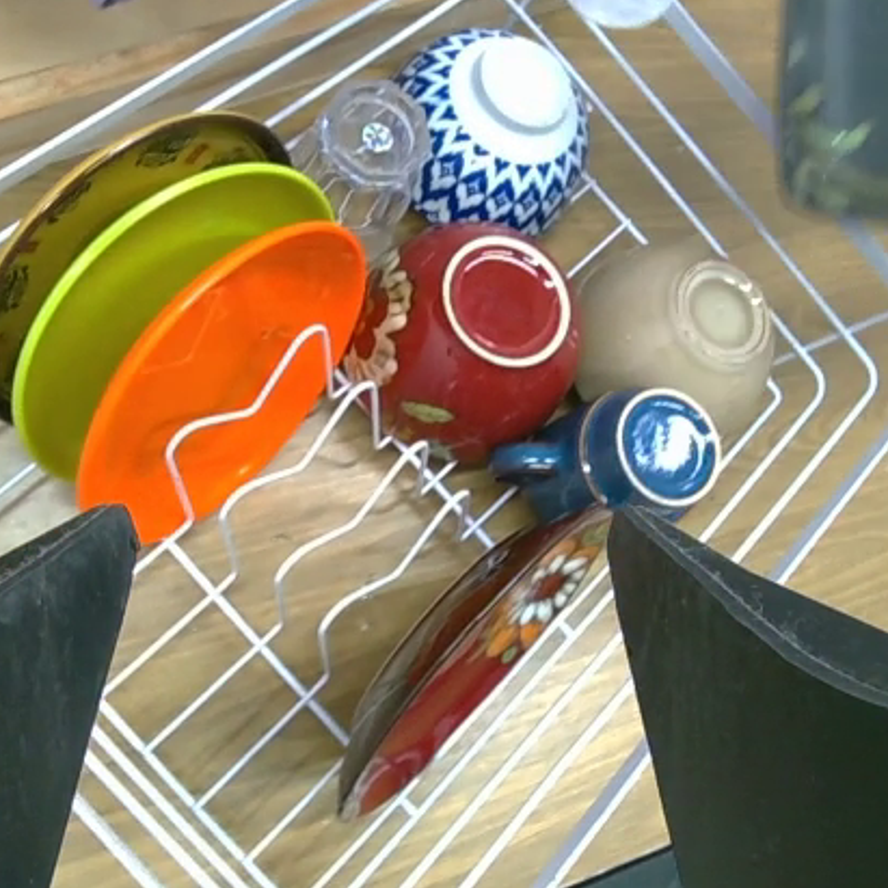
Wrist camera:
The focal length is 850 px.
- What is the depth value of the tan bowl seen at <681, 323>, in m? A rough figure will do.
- 0.40 m
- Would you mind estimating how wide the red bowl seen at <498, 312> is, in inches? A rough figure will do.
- 4 in
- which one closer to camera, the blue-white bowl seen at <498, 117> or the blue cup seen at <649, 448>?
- the blue cup
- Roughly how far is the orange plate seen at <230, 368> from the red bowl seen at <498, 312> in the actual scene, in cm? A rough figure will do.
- 12 cm
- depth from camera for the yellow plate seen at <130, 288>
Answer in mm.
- 301 mm
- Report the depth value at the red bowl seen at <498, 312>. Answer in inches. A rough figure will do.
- 14 in
